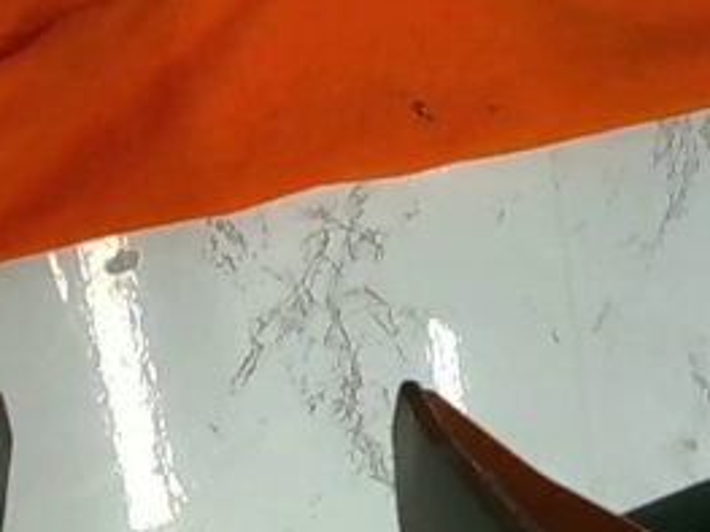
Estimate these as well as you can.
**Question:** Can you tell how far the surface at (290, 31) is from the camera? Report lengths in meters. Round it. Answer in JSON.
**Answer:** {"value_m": 0.33}

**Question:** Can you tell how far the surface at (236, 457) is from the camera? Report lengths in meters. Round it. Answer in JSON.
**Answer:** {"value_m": 0.34}

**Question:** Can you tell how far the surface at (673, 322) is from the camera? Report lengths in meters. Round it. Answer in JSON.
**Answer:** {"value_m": 0.44}

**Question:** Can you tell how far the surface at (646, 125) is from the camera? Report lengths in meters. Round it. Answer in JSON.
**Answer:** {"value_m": 0.42}

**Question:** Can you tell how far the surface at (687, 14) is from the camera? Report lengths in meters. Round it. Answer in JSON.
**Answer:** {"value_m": 0.42}

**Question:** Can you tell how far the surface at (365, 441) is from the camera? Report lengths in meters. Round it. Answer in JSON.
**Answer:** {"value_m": 0.37}

